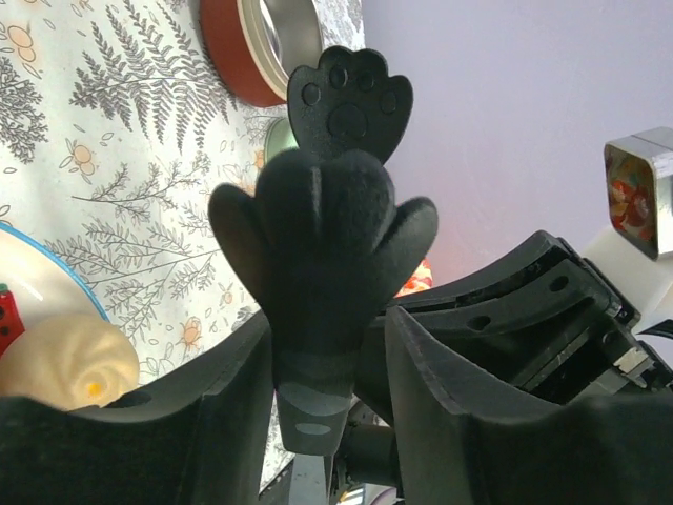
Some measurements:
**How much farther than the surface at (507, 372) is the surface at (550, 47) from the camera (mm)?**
482

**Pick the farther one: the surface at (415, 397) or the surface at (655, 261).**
surface at (655, 261)

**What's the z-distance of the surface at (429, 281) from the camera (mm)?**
650

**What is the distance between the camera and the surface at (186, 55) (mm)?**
330

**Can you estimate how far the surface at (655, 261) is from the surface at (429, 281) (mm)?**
483

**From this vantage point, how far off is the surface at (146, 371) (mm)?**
278

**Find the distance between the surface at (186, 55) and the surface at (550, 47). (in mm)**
557

